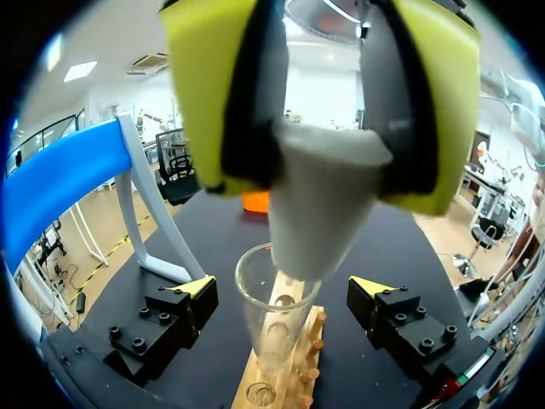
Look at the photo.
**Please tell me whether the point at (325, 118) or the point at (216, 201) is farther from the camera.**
the point at (325, 118)

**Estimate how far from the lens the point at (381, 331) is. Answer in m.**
0.059m

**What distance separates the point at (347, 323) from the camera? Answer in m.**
0.211m

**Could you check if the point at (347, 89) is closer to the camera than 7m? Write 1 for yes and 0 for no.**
1

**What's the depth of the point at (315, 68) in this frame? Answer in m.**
3.692m

